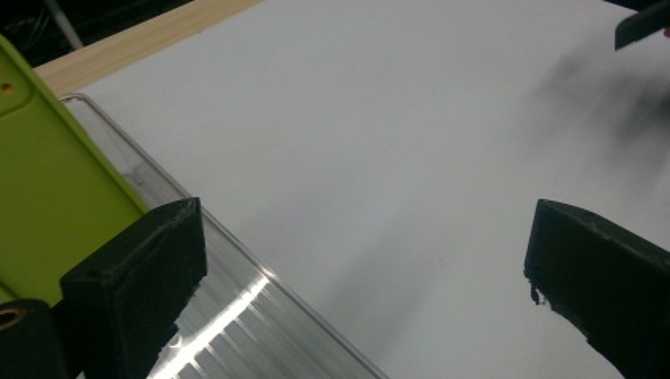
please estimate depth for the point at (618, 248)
6.6 centimeters or so.

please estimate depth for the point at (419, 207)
25.0 centimeters or so.

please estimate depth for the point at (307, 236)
23.2 centimeters or so.

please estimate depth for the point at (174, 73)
32.4 centimeters or so.

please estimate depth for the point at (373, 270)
22.0 centimeters or so.

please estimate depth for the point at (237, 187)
25.2 centimeters or so.

